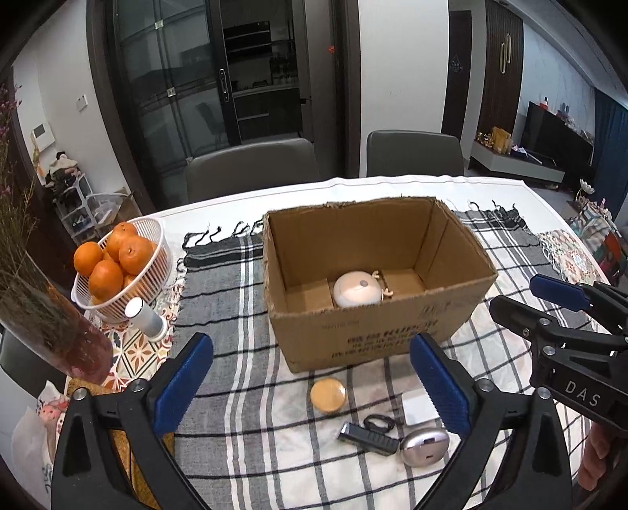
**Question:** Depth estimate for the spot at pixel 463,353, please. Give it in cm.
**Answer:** around 28.5 cm

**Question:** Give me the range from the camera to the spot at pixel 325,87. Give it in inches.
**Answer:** around 47.9 in

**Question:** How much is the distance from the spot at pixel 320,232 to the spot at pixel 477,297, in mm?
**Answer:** around 205 mm

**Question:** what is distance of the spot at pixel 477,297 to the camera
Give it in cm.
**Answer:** around 20.9 cm

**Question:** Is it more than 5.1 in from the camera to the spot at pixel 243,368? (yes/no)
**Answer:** yes

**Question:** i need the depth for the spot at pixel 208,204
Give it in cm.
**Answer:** around 59.1 cm

